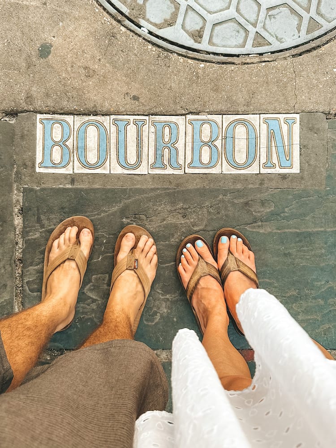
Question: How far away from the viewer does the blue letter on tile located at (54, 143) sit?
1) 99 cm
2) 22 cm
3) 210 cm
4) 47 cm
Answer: 1

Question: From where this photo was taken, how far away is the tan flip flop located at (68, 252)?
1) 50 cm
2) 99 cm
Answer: 2

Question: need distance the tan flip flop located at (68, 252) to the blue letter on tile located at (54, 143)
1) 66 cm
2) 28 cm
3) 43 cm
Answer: 2

